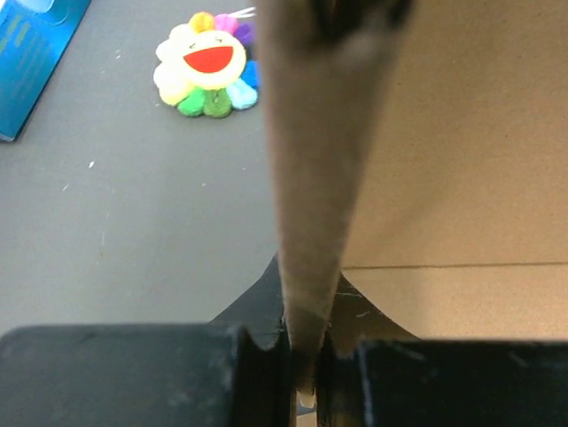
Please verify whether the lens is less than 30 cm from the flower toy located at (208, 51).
Yep
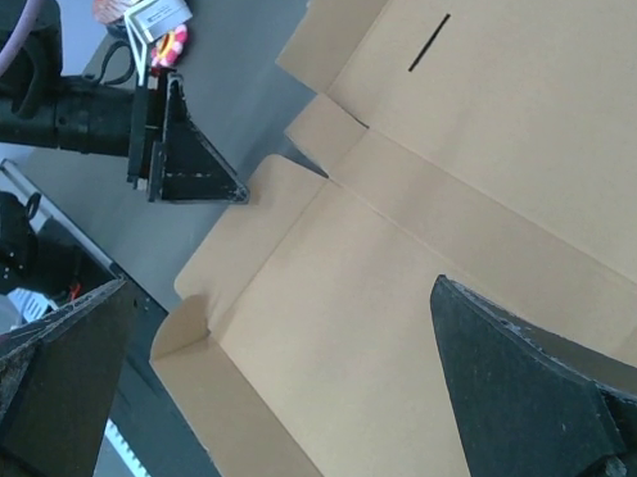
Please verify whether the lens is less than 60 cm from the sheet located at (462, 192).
Yep
